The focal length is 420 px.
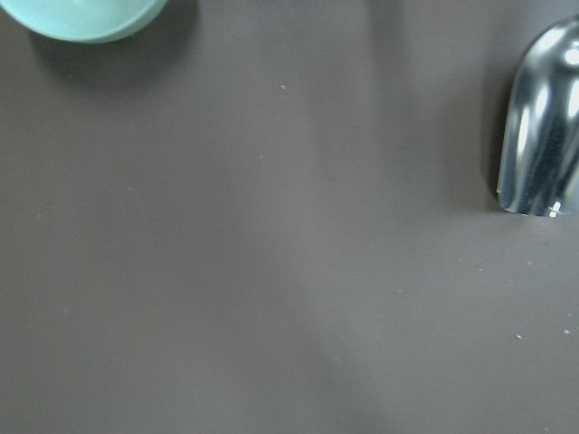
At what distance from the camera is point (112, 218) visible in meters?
0.342

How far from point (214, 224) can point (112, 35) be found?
0.515ft

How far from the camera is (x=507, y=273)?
1.116 feet

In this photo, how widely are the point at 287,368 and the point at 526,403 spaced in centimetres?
20.4

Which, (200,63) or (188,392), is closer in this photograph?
(200,63)

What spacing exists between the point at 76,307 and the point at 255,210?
172 millimetres

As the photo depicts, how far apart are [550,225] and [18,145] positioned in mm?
433

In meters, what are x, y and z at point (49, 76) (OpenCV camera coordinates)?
(-0.191, -0.110, 0.330)

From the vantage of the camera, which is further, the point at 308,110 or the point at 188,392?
the point at 188,392

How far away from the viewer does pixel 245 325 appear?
349 millimetres

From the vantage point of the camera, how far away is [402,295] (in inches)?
13.54

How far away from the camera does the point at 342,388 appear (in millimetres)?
354

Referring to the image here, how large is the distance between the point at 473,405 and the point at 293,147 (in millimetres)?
264

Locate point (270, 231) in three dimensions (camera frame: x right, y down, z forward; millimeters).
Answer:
(-16, 13, 341)

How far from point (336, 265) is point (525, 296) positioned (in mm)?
156

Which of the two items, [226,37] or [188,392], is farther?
[188,392]

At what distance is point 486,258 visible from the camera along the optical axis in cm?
33.9

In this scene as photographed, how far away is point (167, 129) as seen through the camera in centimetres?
33.3

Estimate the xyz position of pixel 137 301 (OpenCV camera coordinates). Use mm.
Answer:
(-127, 72, 349)

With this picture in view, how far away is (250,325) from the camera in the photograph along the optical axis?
0.349 metres

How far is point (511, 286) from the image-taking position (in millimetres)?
341
